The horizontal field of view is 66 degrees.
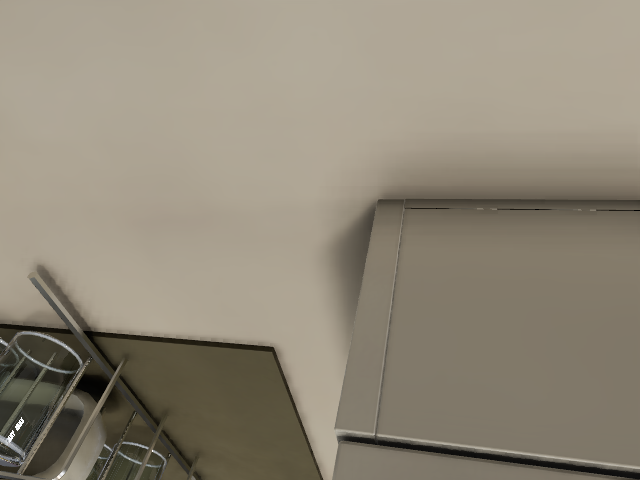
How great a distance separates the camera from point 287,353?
0.423m

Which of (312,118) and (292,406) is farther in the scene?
(292,406)

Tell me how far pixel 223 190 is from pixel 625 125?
0.216m

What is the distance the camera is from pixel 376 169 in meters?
0.273

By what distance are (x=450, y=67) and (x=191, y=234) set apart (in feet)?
0.662

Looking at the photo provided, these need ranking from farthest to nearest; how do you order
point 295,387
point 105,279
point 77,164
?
point 295,387
point 105,279
point 77,164

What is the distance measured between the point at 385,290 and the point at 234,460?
463mm

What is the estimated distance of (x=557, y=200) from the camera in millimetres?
262

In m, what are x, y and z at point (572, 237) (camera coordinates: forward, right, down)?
(0.242, 0.123, -0.001)

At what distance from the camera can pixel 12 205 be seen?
35.9 cm

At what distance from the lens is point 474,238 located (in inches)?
9.90

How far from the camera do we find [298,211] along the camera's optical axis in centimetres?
30.7

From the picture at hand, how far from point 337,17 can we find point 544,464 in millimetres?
197

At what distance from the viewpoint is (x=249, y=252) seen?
1.124ft

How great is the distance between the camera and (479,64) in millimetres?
222

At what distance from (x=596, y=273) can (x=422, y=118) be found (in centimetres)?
10.8

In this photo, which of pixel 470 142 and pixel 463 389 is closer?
pixel 463 389

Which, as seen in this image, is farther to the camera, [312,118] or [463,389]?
[312,118]

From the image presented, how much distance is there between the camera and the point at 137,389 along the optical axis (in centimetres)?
52.0

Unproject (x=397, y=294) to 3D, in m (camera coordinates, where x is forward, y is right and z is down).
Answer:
(0.233, 0.036, 0.025)

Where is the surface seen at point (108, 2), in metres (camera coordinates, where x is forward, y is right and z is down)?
(0.237, -0.101, -0.113)

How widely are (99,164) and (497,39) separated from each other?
0.240 metres

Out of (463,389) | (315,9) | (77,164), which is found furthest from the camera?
(77,164)
